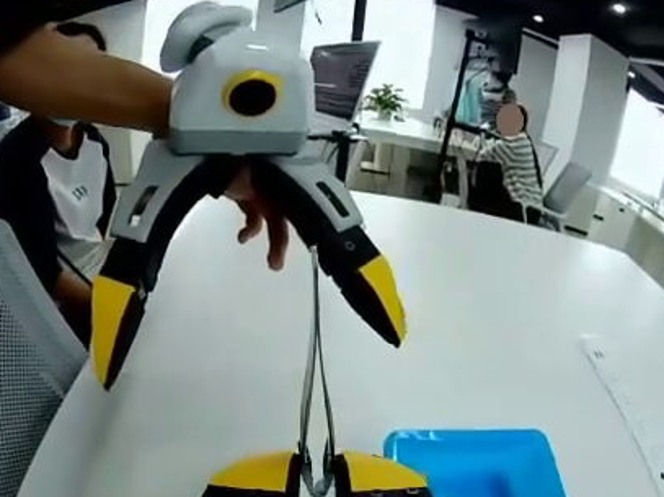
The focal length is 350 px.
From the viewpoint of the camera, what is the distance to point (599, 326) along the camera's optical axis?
1.352ft

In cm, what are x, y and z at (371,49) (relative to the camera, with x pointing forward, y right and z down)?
(75.1, 9.8, -49.8)

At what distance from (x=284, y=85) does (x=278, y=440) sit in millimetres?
227

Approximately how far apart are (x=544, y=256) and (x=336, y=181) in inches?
23.71

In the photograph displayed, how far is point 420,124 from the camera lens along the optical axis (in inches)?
122.11

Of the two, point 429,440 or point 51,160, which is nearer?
point 429,440

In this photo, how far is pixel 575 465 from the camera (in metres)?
0.205

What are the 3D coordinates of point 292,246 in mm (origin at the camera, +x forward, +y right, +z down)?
(490, -56, -3)

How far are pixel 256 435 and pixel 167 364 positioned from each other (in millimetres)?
108

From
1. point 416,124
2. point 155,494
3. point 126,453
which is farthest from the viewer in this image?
point 416,124

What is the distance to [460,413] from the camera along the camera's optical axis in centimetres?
25.9

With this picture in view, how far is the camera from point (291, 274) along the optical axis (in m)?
0.424

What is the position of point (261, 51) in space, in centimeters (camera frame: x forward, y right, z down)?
(14.1, -3.1, -9.4)

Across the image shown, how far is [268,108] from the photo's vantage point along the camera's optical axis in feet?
0.531

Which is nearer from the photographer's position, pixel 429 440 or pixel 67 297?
pixel 429 440

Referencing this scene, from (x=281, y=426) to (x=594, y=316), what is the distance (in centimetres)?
51.6

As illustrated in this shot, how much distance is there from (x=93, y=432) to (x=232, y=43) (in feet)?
0.897

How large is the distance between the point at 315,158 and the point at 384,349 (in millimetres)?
201

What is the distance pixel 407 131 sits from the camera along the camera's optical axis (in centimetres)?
234.2

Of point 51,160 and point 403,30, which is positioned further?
point 403,30

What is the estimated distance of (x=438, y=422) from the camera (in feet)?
0.815

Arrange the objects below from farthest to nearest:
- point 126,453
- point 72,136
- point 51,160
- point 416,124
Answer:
point 416,124
point 72,136
point 51,160
point 126,453

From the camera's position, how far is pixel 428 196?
2669 millimetres
